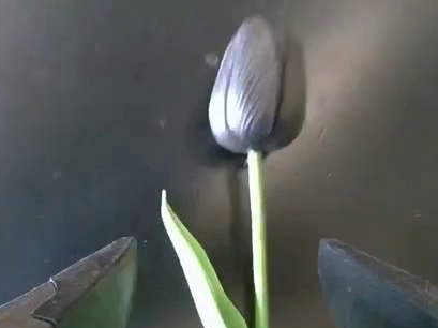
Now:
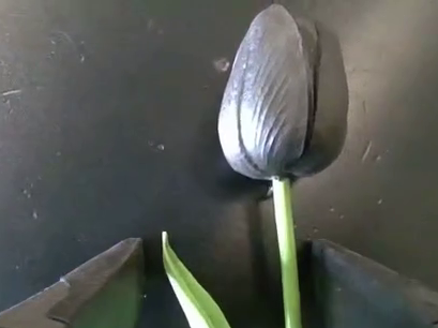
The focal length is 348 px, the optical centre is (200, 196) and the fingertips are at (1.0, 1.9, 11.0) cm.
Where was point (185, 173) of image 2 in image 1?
[180, 147]
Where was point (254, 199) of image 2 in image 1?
[233, 168]
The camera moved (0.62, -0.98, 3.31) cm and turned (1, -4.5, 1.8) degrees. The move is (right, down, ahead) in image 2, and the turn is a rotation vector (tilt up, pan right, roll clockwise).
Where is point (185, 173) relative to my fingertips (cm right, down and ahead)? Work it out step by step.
Same point in image 1: (180, 147)
Lens distortion: small
With the camera's turn undone = (180, 147) rotated by (-1, 4.5, -1.8) degrees = (206, 153)
Shift in x = 206 - 185 = 21 px
Pixels from centre = 206 - 200 = 6 px
Depth = (focal length · move right - pixels from centre · move ahead) / shift = (348 · 0.62 - 6 · 3.31) / 21 = (215.76 - 19.86) / 21 = 195.9 / 21 = 9.3 cm
Right of the camera = (x - centre x) · depth / focal length = (185 - 200) · 9.3 / 348 = -0.4 cm
Down from the camera = (y - centre y) · depth / focal length = (173 - 196) · 9.3 / 348 = -0.6 cm
From the fingertips = (right, down, depth) - fingertips = (-0.4, -0.6, 9.3) - (1.0, 1.9, 11.0) = (-1.4, -2.5, -1.7) cm
If I closed now, would that point be between the fingertips? no
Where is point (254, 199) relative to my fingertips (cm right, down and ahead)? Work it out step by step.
Same point in image 1: (233, 168)
Lens distortion: small
With the camera's turn undone = (233, 168) rotated by (-1, 4.5, -1.8) degrees = (260, 172)
Shift in y = 172 - 199 = -27 px
Pixels from centre = 172 - 196 = -24 px
Depth = (focal length · move down - pixels from centre · move ahead) / shift = (348 · (-0.98) - (-24) · 3.31) / (-27) = (-341.04 - (-79.44)) / (-27) = -261.6 / (-27) = 9.7 cm
Right of the camera = (x - centre x) · depth / focal length = (254 - 200) · 9.7 / 348 = 1.5 cm
Down from the camera = (y - centre y) · depth / focal length = (199 - 196) · 9.7 / 348 = 0.1 cm
From the fingertips = (right, down, depth) - fingertips = (1.5, 0.1, 9.7) - (1.0, 1.9, 11.0) = (0.5, -1.8, -1.3) cm
If I closed now, would that point be between the fingertips? no
